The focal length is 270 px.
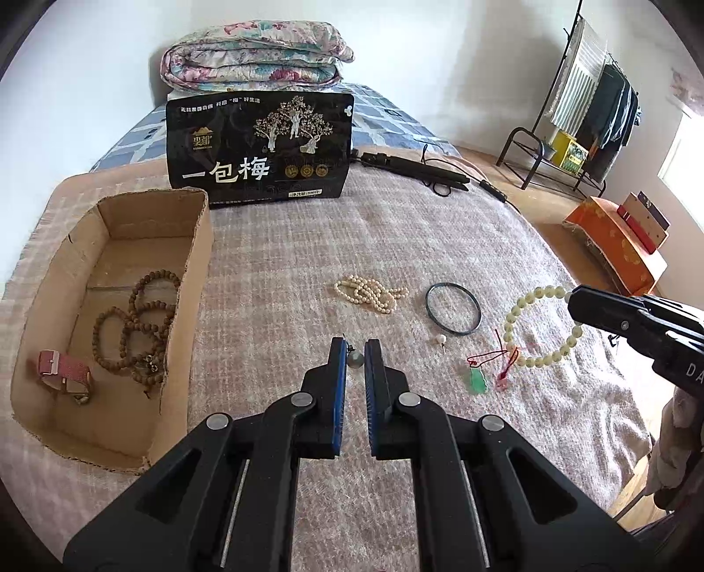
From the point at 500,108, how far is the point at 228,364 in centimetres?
227.3

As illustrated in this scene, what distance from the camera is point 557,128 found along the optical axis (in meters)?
1.378

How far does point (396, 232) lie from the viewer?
35.0cm

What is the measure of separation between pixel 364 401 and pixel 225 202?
0.940 feet

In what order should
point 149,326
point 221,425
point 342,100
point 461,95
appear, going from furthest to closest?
point 461,95 > point 342,100 > point 149,326 > point 221,425

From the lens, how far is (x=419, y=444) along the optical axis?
0.063 m

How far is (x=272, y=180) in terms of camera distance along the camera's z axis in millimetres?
320

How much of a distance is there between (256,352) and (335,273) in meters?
0.117

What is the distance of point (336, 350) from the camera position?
108mm

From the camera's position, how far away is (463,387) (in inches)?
8.73

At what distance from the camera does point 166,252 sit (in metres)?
0.247

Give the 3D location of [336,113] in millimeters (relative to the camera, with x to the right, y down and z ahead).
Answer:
(-21, -208, 299)

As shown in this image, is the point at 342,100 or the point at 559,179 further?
the point at 559,179

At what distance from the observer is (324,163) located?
32.9cm

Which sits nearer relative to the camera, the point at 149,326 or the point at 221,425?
the point at 221,425

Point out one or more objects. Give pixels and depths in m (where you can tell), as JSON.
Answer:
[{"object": "clothes rack", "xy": [585, 115]}, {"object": "pink watch strap", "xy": [62, 374]}, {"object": "pale green bead bracelet", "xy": [535, 326]}, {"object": "white pearl earring", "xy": [440, 339], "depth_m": 0.249}, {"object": "small grey pearl earring", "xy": [355, 360], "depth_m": 0.217}, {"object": "dark blue bangle", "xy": [453, 309]}]

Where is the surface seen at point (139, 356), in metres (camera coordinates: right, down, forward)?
(-0.179, 0.066, 0.168)

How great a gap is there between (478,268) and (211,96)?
1.295 ft
